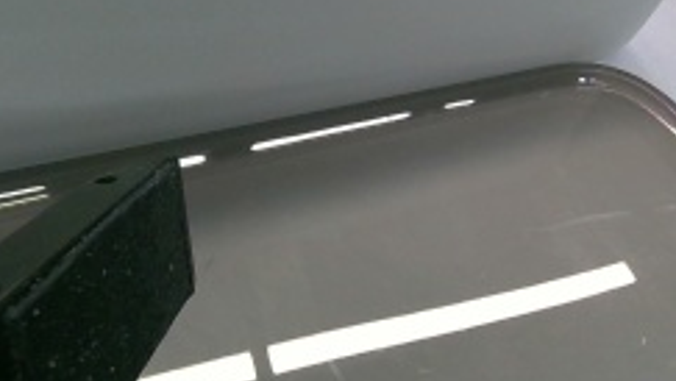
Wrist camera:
camera to the point at x=340, y=40 distance pls
Answer: 15.1cm
camera to the point at x=666, y=351 distance pls
Answer: 14.4cm
camera to the point at x=193, y=123 distance pls
Answer: 15.7cm
camera to the point at x=18, y=207 distance pls
Answer: 14.4cm
camera to the point at x=162, y=193 distance pls
Answer: 8.6cm
